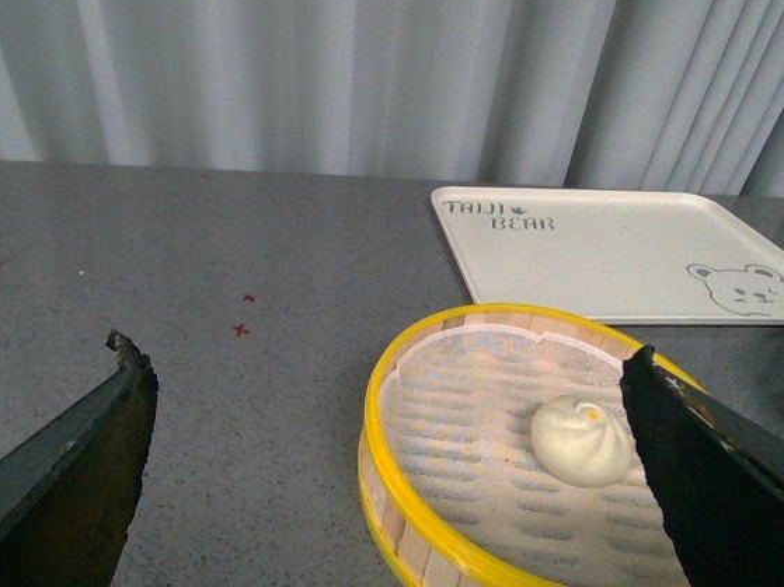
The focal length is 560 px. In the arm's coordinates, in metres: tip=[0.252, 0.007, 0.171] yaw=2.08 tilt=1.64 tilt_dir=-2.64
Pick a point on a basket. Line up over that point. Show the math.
Basket: at (380, 440)
Going straight down, the gripper lands: below the image
Error right in the image ≈ 0.020 m
Error up in the image ≈ 0.139 m
Image right, in the arm's axes = (cos(yaw), sin(yaw)) = (cos(2.08), sin(2.08)) = (-0.487, 0.873)
Image up, in the arm's axes = (-sin(yaw), cos(yaw)) = (-0.873, -0.487)
Move = error right × image right + error up × image up = 0.020 × (-0.487, 0.873) + 0.139 × (-0.873, -0.487) = (-0.131, -0.050) m
New position = tip + move = (0.252, 0.007) + (-0.131, -0.050) = (0.121, -0.043) m
Distance to move = √((-0.131)² + (-0.050)²) = 0.140 m
Lined up to begin with (within 0.02 m)? 0.140 ≥ 0.02, so no
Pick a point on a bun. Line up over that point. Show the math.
Bun: at (584, 440)
Going straight down, the gripper lands: below the image
Error right in the image ≈ 0.145 m
Error up in the image ≈ 0.166 m
Image right, in the arm's axes = (cos(yaw), sin(yaw)) = (cos(2.08), sin(2.08)) = (-0.487, 0.873)
Image up, in the arm's axes = (-sin(yaw), cos(yaw)) = (-0.873, -0.487)
Move = error right × image right + error up × image up = 0.145 × (-0.487, 0.873) + 0.166 × (-0.873, -0.487) = (-0.216, 0.046) m
New position = tip + move = (0.252, 0.007) + (-0.216, 0.046) = (0.036, 0.053) m
Distance to move = √((-0.216)² + 0.046²) = 0.221 m
Lined up to begin with (within 0.02 m)? 0.221 ≥ 0.02, so no
